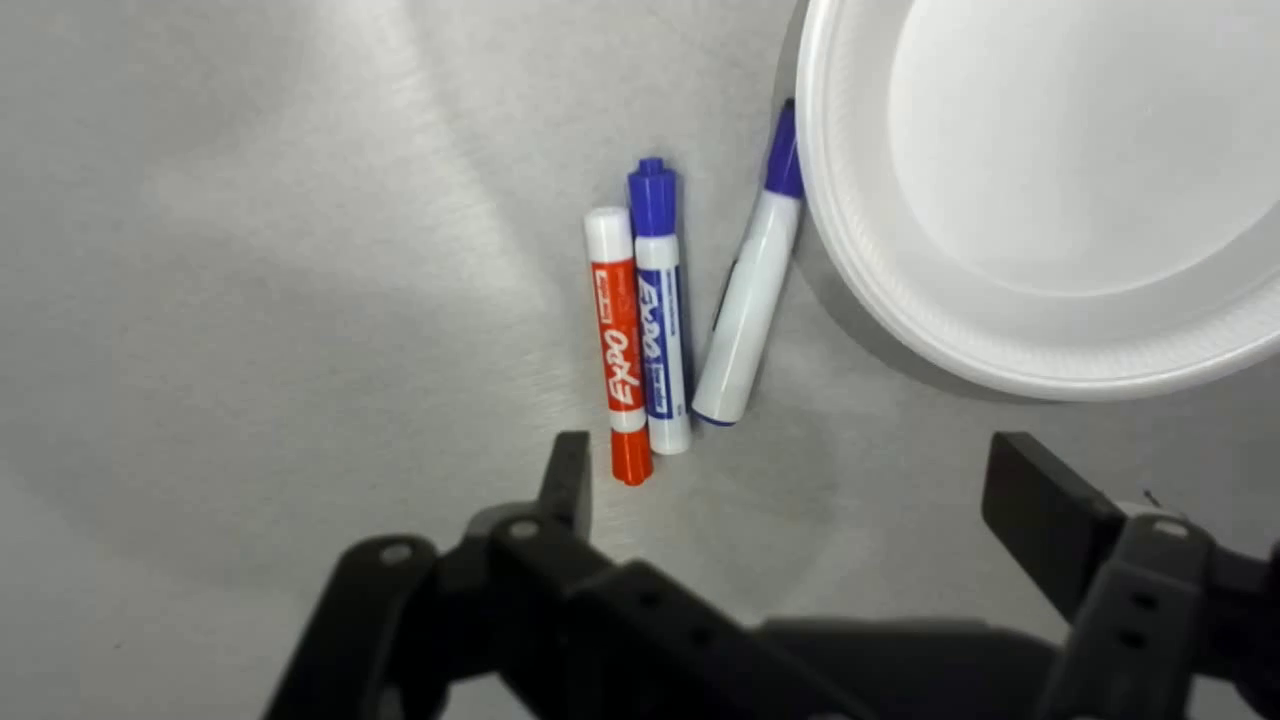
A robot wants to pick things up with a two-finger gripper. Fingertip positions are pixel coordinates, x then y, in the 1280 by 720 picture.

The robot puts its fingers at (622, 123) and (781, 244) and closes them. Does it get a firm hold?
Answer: No

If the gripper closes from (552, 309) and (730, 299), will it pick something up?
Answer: Yes

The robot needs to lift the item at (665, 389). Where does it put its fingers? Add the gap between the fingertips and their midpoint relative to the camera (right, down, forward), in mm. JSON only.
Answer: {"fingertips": [[578, 330], [708, 323]], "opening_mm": 54, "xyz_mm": [0, -15, 306]}

